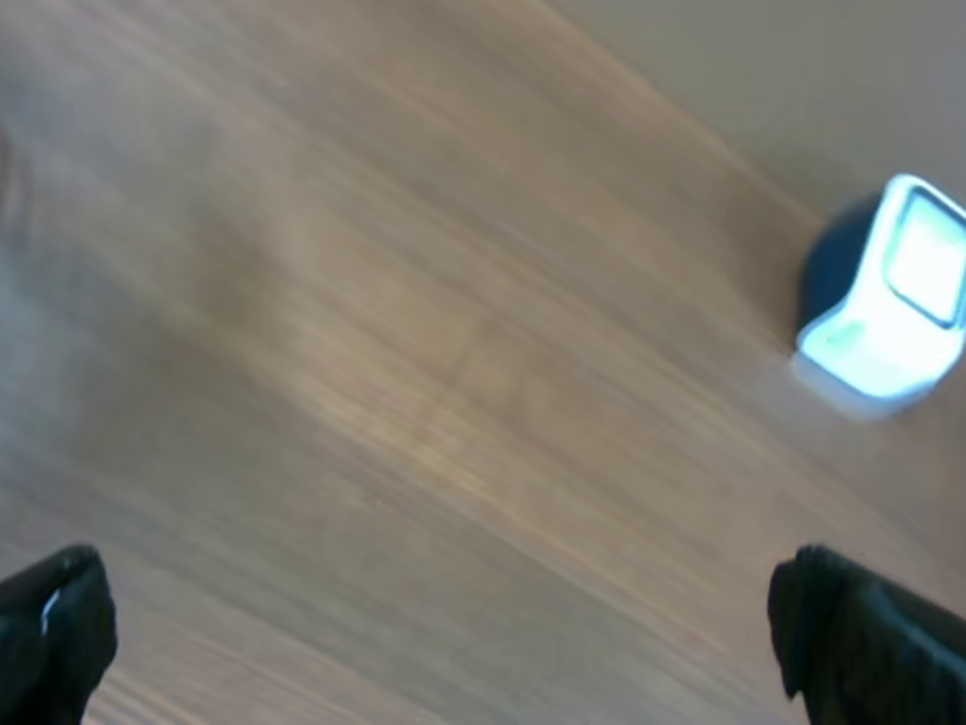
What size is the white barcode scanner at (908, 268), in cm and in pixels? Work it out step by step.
Real size: about 14.1 cm
Endpoints: (834, 376), (955, 203)
Size in pixels = sqrt((955 - 834)^2 + (376 - 203)^2) = 211 px
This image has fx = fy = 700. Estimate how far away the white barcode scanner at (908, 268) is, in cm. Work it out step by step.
Distance = focal length * real size / size in pixels = 700 * 14.1 / 211 = 46.8 cm
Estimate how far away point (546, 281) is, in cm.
40.4
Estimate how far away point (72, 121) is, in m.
0.319
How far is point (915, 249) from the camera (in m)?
0.452
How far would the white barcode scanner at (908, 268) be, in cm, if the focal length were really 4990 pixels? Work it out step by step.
Distance = focal length * real size / size in pixels = 4990 * 14.1 / 211 = 333.5 cm
